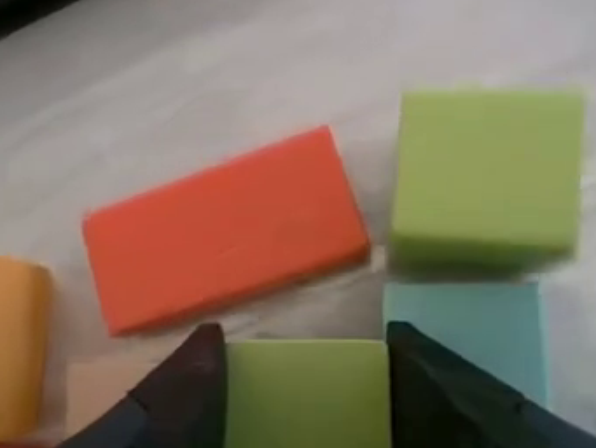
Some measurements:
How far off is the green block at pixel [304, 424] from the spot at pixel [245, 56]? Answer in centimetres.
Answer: 9.1 centimetres
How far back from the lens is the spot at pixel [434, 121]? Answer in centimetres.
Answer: 10.4 centimetres
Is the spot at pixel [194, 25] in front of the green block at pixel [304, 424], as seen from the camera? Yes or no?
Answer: no
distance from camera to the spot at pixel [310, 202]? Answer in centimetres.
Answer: 11.6 centimetres
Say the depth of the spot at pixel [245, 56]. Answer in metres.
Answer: 0.144 metres
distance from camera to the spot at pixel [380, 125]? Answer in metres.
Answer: 0.135 metres
